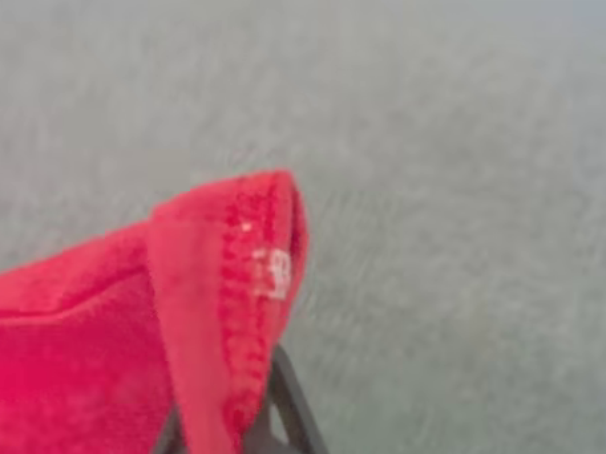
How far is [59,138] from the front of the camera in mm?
189

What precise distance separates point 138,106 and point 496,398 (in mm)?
129

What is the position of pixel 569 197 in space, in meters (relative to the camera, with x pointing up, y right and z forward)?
(0.008, 0.075, 0.195)

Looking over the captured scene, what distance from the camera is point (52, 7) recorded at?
0.213 meters

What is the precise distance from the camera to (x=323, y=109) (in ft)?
0.662

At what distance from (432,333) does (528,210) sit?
0.048 metres

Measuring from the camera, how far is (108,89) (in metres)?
0.199

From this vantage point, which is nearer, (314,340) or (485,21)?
(314,340)

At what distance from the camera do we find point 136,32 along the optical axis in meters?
0.211

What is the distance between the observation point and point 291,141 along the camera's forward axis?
19.5cm

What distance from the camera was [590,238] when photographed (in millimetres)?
189

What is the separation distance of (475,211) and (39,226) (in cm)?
12.0

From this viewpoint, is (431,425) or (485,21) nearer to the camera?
(431,425)

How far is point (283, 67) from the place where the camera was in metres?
0.208

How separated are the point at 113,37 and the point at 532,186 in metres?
0.134

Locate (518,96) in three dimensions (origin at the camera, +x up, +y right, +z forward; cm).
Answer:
(3.9, 6.5, 21.1)
